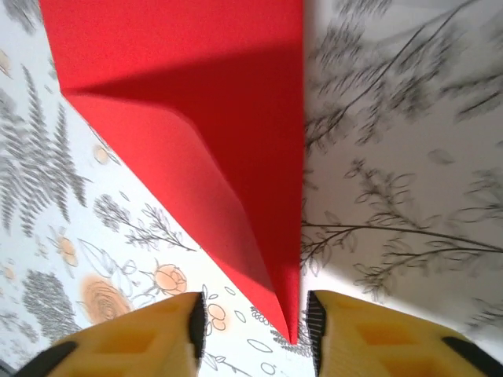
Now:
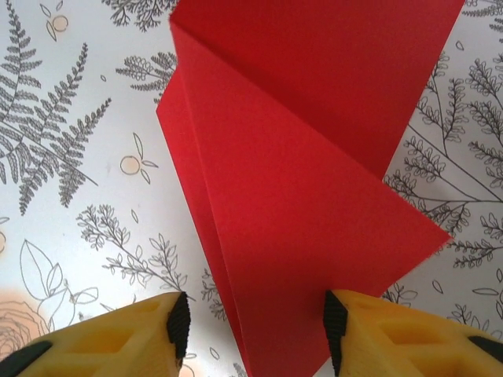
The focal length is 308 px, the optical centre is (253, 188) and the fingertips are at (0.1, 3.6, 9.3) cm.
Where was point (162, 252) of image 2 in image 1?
[155, 218]
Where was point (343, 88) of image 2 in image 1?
out of view
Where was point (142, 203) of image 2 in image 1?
[123, 182]
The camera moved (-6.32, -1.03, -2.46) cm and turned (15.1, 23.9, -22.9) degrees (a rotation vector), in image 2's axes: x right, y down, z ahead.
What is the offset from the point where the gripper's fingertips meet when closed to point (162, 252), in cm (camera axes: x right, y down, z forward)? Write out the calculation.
Match in image 1: (155, 218)
Lens distortion: small
Corrected for the turn = (155, 218) rotated by (-15.1, -23.9, 22.9) degrees = (-53, 236)
Parallax in x = -53 - 162 = -215 px
Pixels from centre = -53 - 253 = -306 px
Depth = (focal length * move right - pixels from centre * move ahead) / parallax = (308 * (-6.32) - (-306) * (-2.46)) / (-215) = (-1946.56 - 752.76) / (-215) = -2699.32 / (-215) = 12.6 cm
Right of the camera = (x - centre x) * depth / focal length = (162 - 253) * 12.6 / 308 = -3.7 cm
Down from the camera = (y - centre y) * depth / focal length = (252 - 188) * 12.6 / 308 = 2.6 cm
From the fingertips = (right, down, depth) - fingertips = (-3.7, 2.6, 12.6) - (0.1, 3.6, 9.3) = (-3.8, -1.0, 3.3) cm
Between the fingers? no
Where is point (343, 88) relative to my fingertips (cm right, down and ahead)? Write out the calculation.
Match in image 1: out of view, so can't triangulate
Depth by eye ≈ 11.9 cm
Right of the camera = (x - centre x) * depth / focal length = (343 - 253) * 11.9 / 308 = 3.5 cm
Down from the camera = (y - centre y) * depth / focal length = (88 - 188) * 11.9 / 308 = -3.9 cm
From the fingertips = (right, down, depth) - fingertips = (3.5, -3.9, 11.9) - (0.1, 3.6, 9.3) = (3.4, -7.5, 2.6) cm
Between the fingers? no
